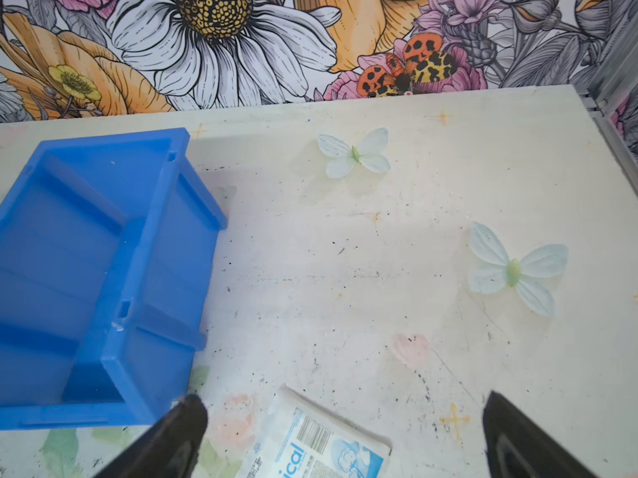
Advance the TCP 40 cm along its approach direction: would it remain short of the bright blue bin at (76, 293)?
No
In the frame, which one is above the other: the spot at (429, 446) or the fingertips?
The fingertips
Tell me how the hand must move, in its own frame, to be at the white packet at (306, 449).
Left by 2.9 cm, down by 16.7 cm and forward by 8.1 cm
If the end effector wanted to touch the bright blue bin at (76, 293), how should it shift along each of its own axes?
Left by 28.0 cm, down by 9.0 cm and forward by 18.8 cm
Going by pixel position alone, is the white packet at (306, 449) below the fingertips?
Yes
